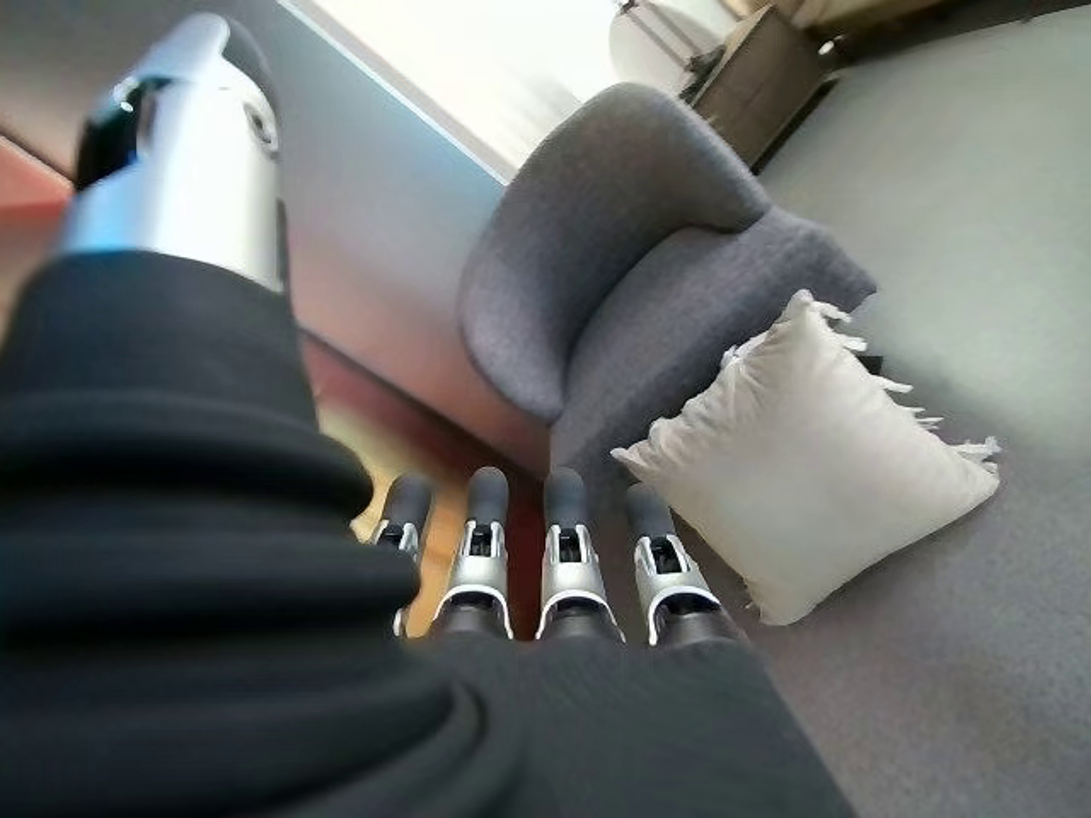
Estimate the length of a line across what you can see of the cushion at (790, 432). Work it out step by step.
Physical size ≈ 37.5 cm
Endpoints: (725, 356), (893, 551)
Size in pixels = √((893 − 725)² + (551 − 356)²) = 257 px
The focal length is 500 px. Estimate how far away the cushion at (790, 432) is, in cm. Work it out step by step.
Depth = focal length × physical size ÷ size in pixels = 500 × 37.5 ÷ 257 = 73.0 cm
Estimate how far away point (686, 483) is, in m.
0.845
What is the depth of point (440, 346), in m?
1.693
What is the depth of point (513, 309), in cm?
124.3
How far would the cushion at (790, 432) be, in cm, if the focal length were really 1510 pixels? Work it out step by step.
Depth = focal length × physical size ÷ size in pixels = 1510 × 37.5 ÷ 257 = 220.3 cm
